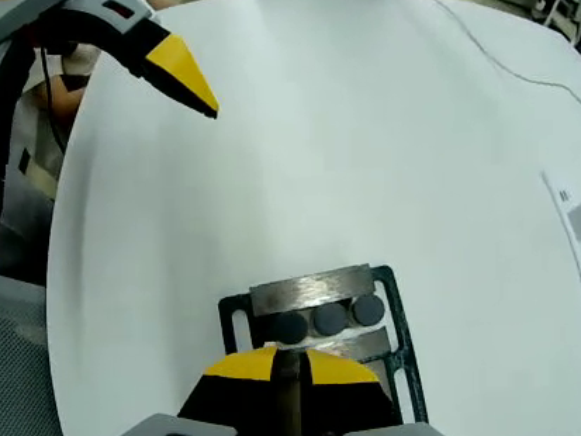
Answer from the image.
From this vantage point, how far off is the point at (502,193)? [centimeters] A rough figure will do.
~26cm
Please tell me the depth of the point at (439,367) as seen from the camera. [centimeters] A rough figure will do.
~19cm
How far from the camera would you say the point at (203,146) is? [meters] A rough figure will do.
~0.27m
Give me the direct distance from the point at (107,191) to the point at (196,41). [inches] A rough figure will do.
~10in
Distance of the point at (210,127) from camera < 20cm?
no
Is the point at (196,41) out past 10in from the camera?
yes
